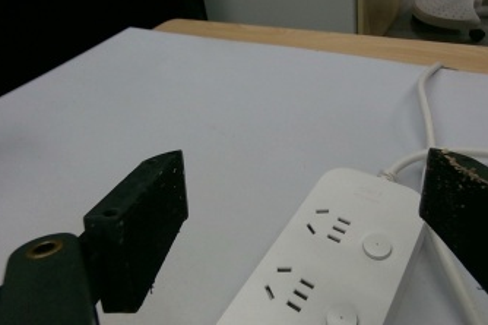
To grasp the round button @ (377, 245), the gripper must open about 1.4 cm.
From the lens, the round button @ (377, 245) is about 16.6 cm away.
